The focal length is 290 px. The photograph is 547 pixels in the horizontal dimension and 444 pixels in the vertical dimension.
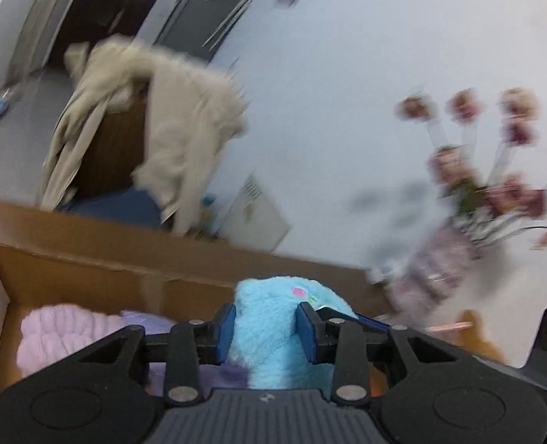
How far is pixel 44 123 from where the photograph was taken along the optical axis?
5.871ft

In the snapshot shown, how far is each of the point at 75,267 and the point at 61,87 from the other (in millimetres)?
3859

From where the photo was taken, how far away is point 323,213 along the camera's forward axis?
102.1 centimetres

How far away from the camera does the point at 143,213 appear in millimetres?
693

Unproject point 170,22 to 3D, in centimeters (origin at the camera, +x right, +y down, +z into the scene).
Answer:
(-90.5, -181.5, 200.8)

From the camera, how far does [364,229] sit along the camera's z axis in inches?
34.60

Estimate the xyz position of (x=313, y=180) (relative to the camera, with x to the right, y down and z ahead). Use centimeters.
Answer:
(15.5, -15.9, 109.4)

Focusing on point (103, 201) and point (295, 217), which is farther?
point (295, 217)

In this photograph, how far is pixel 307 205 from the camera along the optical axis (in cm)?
109.4

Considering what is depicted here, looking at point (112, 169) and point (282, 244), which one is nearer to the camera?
point (112, 169)

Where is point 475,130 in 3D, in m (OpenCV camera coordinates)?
(0.568, -0.268, 0.636)

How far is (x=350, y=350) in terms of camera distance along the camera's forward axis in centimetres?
7.9

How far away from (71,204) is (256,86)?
1.302 metres

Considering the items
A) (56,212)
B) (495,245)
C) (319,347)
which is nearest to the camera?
(319,347)

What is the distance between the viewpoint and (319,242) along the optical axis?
3.307 feet

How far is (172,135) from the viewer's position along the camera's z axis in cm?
77.1

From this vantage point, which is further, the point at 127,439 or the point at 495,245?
the point at 495,245

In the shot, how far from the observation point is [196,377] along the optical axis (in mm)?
64

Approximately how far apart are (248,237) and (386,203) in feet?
2.230

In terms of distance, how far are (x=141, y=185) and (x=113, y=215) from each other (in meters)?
0.170

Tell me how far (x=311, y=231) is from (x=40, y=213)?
2.929ft

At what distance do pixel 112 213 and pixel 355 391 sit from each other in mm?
722

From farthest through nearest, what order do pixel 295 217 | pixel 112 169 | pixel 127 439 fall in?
pixel 295 217
pixel 112 169
pixel 127 439
